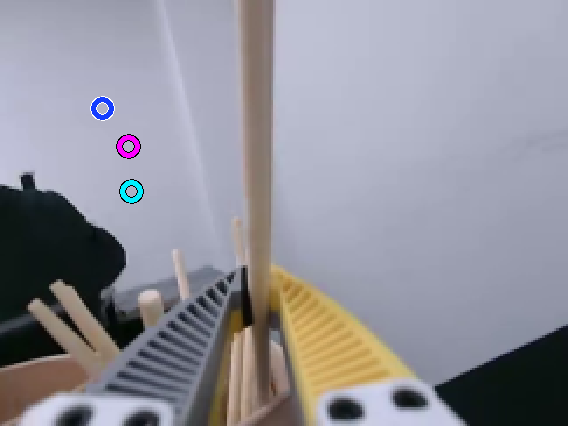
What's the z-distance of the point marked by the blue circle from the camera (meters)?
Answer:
1.50 meters
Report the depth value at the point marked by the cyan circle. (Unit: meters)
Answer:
1.53 meters
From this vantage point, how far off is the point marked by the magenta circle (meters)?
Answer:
1.53 meters
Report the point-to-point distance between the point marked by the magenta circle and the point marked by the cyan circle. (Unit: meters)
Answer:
0.17 meters
